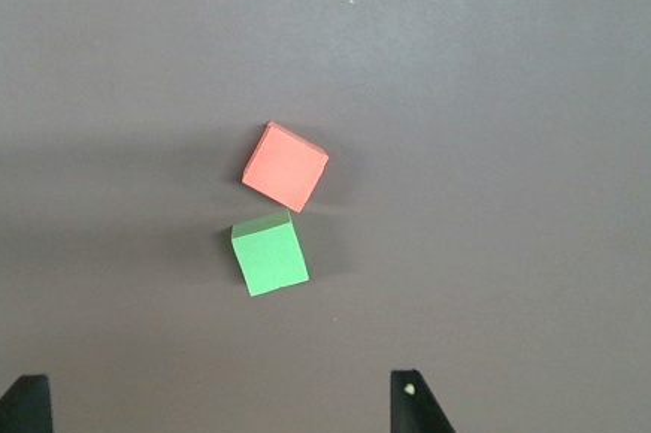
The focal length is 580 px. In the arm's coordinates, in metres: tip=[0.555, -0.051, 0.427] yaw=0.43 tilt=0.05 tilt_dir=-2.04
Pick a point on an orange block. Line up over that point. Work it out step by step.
Orange block: at (284, 167)
Going straight down, the gripper lands at: (261, 174)
Error right in the image: about 0.021 m
Error up in the image: about 0.006 m
Image right, in the arm's axes = (cos(yaw), sin(yaw)) = (cos(0.43), sin(0.43)) = (0.909, 0.417)
Image up, in the arm's axes = (-sin(yaw), cos(yaw)) = (-0.417, 0.909)
Move = error right * image right + error up * image up = 0.021 * (0.909, 0.417) + 0.006 * (-0.417, 0.909) = (0.017, 0.014) m
Target = tip + move = (0.555, -0.051) + (0.017, 0.014) = (0.572, -0.037) m
Distance to move = sqrt(0.017^2 + 0.014^2) = 0.022 m
Already lined up (within 0.02 m)? 0.022 >= 0.02, so no
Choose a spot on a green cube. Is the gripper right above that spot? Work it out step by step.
Green cube: at (268, 250)
Going straight down, the gripper lands at: (261, 174)
Error right in the image: about 0.006 m
Error up in the image: about -0.072 m
Image right, in the arm's axes = (cos(yaw), sin(yaw)) = (cos(0.43), sin(0.43)) = (0.909, 0.417)
Image up, in the arm's axes = (-sin(yaw), cos(yaw)) = (-0.417, 0.909)
Move = error right * image right + error up * image up = 0.006 * (0.909, 0.417) + (-0.072) * (-0.417, 0.909) = (0.035, -0.063) m
Target = tip + move = (0.555, -0.051) + (0.035, -0.063) = (0.590, -0.114) m
Distance to move = sqrt(0.035^2 + (-0.063)^2) = 0.072 m
Lined up (within 0.02 m)? 0.072 >= 0.02, so no
